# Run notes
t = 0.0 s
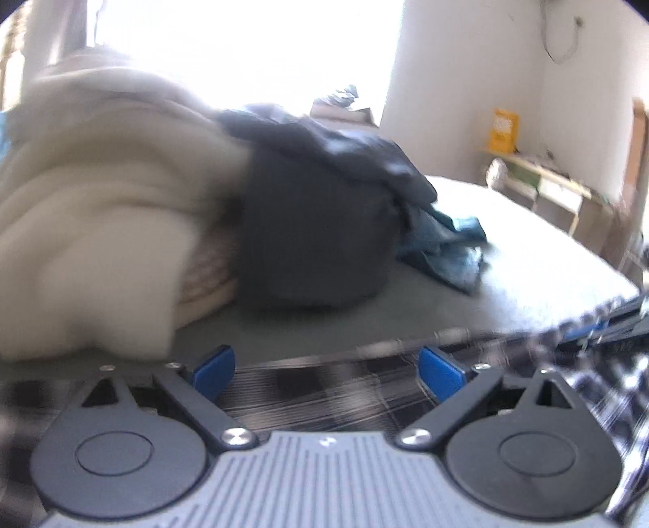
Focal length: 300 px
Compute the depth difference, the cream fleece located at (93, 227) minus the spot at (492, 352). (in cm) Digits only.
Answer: -6.6
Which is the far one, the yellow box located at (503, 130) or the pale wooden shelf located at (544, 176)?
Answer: yellow box
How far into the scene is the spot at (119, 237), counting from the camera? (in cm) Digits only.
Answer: 16.4
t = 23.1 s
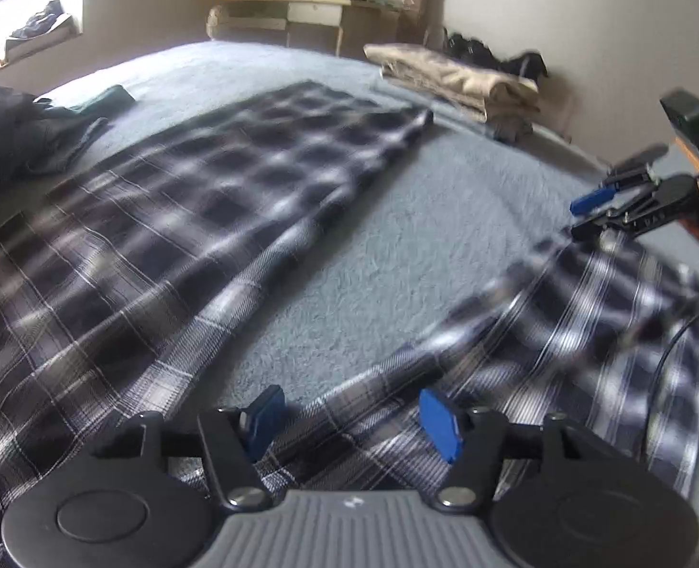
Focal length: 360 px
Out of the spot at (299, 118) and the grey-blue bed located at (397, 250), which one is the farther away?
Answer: spot at (299, 118)
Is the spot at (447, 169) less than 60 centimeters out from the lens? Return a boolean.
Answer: true
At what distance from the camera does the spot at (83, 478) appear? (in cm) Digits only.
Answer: 4.8
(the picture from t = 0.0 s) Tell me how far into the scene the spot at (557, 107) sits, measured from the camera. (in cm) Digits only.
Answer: 127.5
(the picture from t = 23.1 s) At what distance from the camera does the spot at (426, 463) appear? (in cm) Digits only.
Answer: 14.1
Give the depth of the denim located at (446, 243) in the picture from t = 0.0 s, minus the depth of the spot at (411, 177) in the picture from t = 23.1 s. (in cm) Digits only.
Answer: 7.7
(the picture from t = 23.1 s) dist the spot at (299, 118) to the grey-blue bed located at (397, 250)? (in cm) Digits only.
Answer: 22.0
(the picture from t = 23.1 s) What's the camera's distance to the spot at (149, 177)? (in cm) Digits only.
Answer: 25.9
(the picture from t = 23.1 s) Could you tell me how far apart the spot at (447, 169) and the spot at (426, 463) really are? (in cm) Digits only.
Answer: 28.2
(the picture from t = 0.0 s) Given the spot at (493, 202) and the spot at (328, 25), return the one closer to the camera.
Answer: spot at (493, 202)
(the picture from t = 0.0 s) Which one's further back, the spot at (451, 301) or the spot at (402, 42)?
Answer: spot at (402, 42)
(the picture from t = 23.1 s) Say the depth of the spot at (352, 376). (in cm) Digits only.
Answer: 16.6
